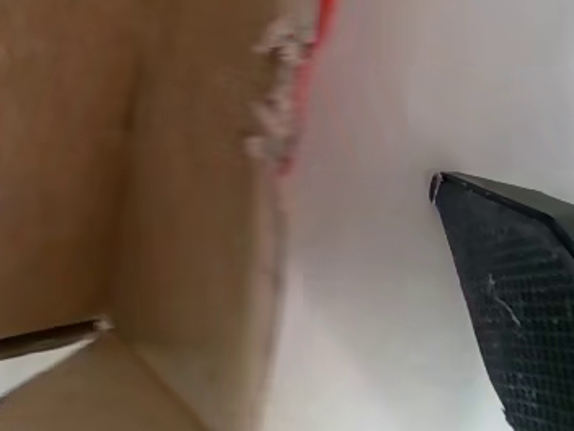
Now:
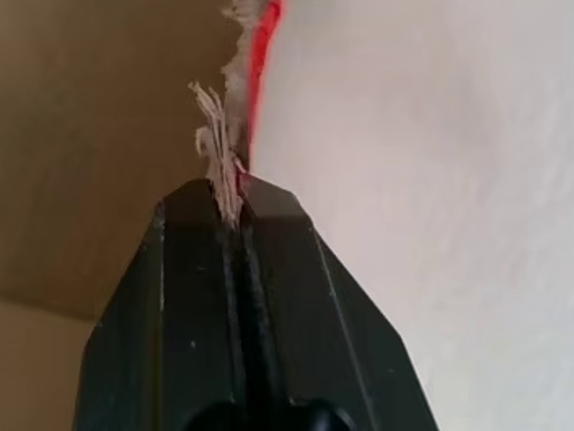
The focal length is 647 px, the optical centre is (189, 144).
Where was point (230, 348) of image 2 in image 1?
on the gripper
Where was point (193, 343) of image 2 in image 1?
on the gripper
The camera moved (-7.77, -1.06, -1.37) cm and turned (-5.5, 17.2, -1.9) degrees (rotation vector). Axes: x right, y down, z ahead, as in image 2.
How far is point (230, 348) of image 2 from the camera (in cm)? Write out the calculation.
Match in image 1: it moves with the camera, so can't triangulate
Depth: about 6.1 cm
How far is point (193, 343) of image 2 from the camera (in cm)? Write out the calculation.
Match in image 1: it moves with the camera, so can't triangulate
Depth: about 6.1 cm
